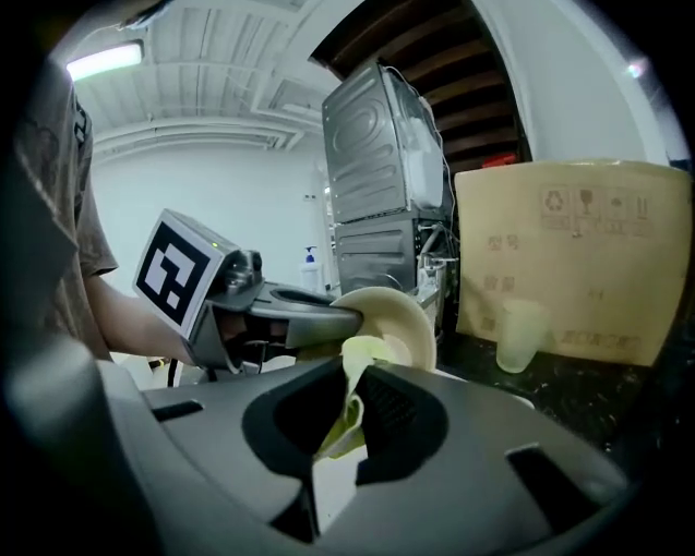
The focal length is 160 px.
Operator: Tell me how far into the scene the spot at <344, 220> sits, measured from the camera.
[a] 86 cm
[b] 56 cm
Robot: a
Operator: Compute the depth of the spot at <266, 184> in camera coordinates.
[a] 189 cm
[b] 33 cm
[c] 106 cm
[d] 59 cm
Robot: a
Operator: When you look at this photo, can you tell me which of the two, the spot at <322, 168> or the spot at <376, 302>, is positioned farther away from the camera that took it?
[a] the spot at <322, 168>
[b] the spot at <376, 302>
Robot: a
Operator: Along the viewing direction, how far away is the spot at <263, 224>?
[a] 274 cm
[b] 194 cm
[c] 387 cm
[d] 547 cm
Robot: b
Operator: which of the spot at <256, 225> and the spot at <466, 148> does the camera see from farther away
[a] the spot at <466, 148>
[b] the spot at <256, 225>
Robot: b
